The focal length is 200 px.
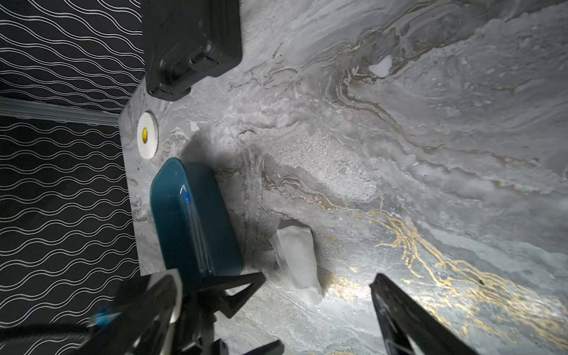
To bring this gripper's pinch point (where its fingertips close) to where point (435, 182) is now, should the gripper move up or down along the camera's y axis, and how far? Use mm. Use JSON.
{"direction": "up", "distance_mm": 43}

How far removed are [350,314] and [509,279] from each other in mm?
149

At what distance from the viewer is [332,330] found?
253 millimetres

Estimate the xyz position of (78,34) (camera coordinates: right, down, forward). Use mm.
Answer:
(-456, -301, 459)

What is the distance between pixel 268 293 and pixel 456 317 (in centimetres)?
23.1

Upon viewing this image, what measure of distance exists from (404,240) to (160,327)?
0.702ft

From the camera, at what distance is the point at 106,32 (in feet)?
1.541

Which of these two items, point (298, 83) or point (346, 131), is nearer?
point (346, 131)

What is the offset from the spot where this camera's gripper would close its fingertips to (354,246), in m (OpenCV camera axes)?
(0.091, 0.028, 0.136)

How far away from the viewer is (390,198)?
0.206m

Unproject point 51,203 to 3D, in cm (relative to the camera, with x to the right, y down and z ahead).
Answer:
(-68.7, 8.6, 60.8)

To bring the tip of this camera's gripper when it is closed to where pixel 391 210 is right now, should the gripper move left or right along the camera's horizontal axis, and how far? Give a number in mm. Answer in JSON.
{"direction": "right", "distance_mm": 120}

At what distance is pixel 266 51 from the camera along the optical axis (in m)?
0.297

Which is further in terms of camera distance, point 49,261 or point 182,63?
point 49,261

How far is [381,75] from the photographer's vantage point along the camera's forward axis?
20.6cm

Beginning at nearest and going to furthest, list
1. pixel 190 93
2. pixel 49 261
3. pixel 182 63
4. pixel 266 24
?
pixel 266 24 → pixel 182 63 → pixel 190 93 → pixel 49 261

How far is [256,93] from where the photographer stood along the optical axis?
313mm

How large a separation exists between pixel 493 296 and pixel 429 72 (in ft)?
0.613

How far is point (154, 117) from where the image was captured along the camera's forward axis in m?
0.539

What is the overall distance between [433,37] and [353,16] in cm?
8.4

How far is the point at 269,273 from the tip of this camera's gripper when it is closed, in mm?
239

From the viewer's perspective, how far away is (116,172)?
751mm

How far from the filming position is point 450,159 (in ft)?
0.579

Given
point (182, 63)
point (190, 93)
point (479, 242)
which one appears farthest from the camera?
point (190, 93)

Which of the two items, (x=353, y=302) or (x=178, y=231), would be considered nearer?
(x=353, y=302)

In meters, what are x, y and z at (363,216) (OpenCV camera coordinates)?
(0.100, 0.044, 0.224)

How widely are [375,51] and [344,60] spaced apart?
33mm
